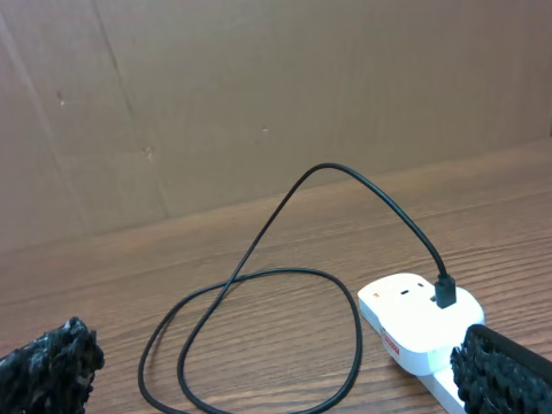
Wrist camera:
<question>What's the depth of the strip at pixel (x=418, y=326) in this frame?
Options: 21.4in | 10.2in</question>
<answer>10.2in</answer>
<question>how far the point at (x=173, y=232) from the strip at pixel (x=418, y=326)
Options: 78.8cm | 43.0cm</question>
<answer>43.0cm</answer>
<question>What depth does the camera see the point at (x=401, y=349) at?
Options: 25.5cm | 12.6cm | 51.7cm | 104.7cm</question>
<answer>25.5cm</answer>
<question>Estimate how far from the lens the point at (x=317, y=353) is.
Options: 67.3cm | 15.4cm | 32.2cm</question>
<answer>32.2cm</answer>
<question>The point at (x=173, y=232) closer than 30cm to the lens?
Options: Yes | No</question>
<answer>No</answer>
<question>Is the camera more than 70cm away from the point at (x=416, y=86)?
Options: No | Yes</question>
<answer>No</answer>
